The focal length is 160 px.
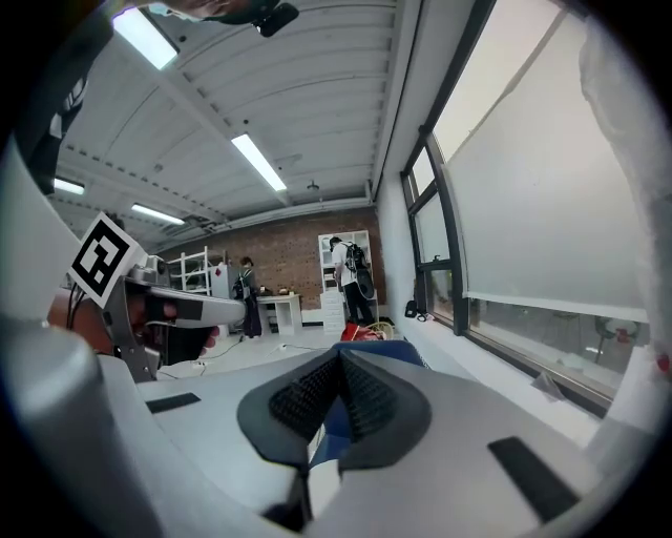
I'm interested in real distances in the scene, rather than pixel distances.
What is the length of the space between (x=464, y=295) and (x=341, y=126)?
2426mm

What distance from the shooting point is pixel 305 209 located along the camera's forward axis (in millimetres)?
3266

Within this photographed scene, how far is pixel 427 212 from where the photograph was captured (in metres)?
1.84

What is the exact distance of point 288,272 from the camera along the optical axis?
358.0 centimetres

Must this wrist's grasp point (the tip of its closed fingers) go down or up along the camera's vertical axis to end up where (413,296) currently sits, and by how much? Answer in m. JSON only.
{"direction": "down", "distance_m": 0.330}

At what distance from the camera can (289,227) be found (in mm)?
3594

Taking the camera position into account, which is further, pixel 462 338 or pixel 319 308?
pixel 319 308

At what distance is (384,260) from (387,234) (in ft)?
2.18

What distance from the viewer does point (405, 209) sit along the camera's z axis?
91.84 inches

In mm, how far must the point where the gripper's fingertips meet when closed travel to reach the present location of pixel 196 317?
125

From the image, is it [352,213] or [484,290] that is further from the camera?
[352,213]

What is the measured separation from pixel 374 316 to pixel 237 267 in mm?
3308

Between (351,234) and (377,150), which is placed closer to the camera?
(377,150)

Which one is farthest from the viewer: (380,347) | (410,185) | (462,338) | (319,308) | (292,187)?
(319,308)

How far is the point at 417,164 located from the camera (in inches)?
77.14

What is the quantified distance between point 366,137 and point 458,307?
2438 millimetres

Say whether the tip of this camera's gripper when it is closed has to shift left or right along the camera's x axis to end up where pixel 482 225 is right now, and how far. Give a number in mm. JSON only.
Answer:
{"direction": "right", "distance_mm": 1141}

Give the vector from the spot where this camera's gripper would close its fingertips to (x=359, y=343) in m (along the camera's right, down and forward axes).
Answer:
(0.074, 0.201, 0.430)

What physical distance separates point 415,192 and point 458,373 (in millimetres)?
2403

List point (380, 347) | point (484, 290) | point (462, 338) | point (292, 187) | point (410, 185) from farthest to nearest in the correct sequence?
point (292, 187)
point (410, 185)
point (462, 338)
point (484, 290)
point (380, 347)

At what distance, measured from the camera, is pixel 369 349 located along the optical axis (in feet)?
1.67

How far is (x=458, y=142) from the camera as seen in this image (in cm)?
102.9

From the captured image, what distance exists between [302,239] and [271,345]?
7.582 ft

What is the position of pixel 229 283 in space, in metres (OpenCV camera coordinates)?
(-2.460, 0.263, 3.114)

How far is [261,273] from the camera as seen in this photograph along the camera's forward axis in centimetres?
362.3

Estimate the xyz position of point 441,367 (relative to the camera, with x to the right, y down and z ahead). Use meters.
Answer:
(0.859, 0.818, 1.108)

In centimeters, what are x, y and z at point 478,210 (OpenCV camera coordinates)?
(112.0, -49.4, 101.6)
